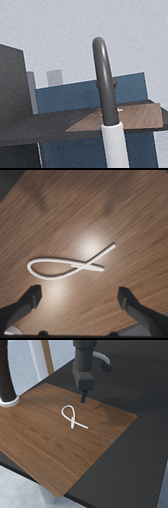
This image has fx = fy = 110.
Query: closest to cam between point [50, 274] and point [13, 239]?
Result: Point [13, 239]
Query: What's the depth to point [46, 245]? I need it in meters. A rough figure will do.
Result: About 0.21 m
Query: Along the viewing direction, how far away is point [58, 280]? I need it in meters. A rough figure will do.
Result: About 0.25 m
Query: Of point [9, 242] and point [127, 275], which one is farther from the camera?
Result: Point [127, 275]
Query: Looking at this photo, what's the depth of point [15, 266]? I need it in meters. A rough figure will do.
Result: About 0.23 m
